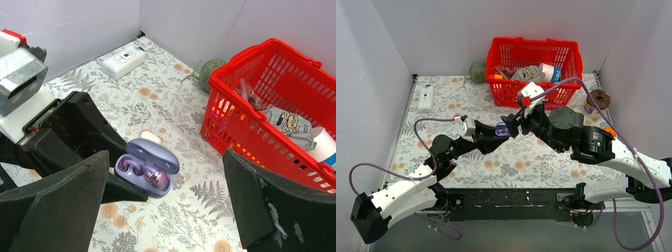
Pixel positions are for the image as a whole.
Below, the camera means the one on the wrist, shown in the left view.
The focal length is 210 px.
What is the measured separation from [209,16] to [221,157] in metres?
0.48

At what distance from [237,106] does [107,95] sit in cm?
44.2

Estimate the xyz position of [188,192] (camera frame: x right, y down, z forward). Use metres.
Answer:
(0.054, 0.174, 0.553)

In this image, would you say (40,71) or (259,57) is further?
(259,57)

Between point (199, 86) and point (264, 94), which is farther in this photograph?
point (199, 86)

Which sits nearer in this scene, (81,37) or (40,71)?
(40,71)

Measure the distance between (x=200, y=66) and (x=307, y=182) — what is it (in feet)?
1.87

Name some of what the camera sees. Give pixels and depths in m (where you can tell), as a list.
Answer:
- white pebble (150, 137)
- open case (152, 189): 0.211 m

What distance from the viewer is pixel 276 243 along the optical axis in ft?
0.25

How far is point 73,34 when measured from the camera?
714 mm

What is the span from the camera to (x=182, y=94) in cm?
75.7

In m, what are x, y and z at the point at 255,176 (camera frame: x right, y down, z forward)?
(0.040, 0.023, 0.096)

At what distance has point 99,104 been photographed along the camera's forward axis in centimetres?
67.2

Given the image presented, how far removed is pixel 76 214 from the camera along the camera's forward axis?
3.78 inches

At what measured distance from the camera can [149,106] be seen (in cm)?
70.2

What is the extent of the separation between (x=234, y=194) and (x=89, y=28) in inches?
32.09

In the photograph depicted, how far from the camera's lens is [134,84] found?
0.75 meters

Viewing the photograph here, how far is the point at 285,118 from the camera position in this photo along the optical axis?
52.9cm
